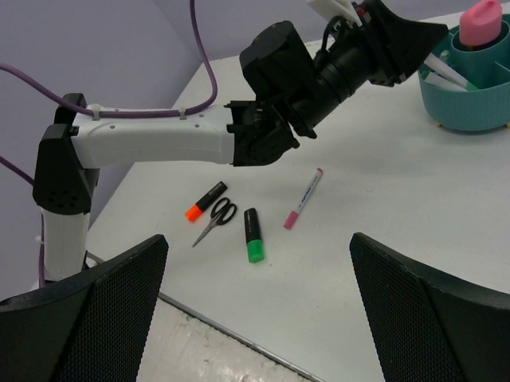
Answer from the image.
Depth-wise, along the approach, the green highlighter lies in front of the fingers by 23.4 cm.
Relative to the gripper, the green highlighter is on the left.
